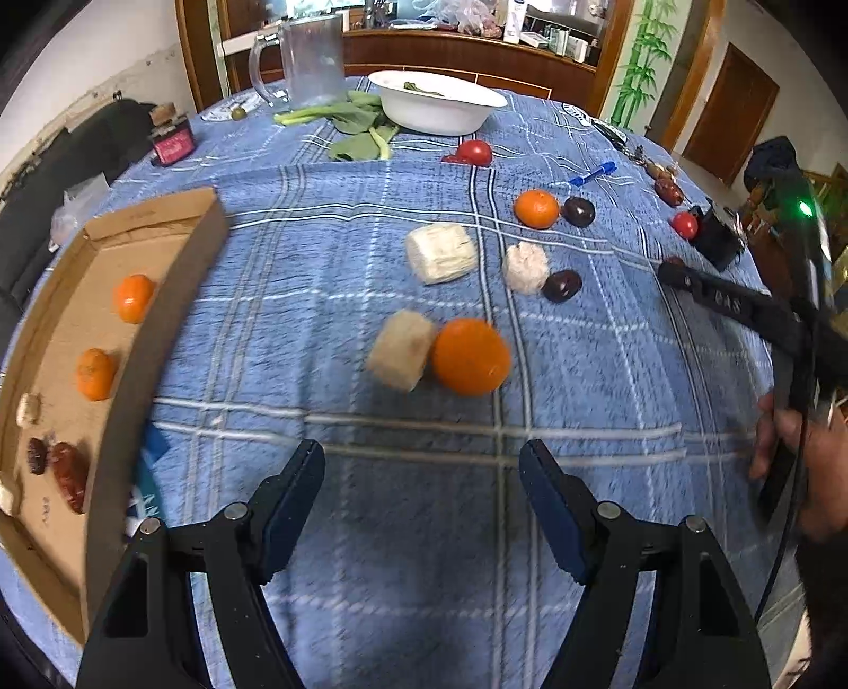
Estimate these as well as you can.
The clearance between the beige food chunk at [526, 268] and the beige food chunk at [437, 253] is 2.0 centimetres.
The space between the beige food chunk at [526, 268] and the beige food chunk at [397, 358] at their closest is 6.5 centimetres.
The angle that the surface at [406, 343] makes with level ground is 3 deg.
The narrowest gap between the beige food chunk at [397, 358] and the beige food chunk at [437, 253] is 3.2 centimetres.
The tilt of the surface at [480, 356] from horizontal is 19 deg.
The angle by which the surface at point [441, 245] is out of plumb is 70 deg.
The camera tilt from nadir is 30 deg.
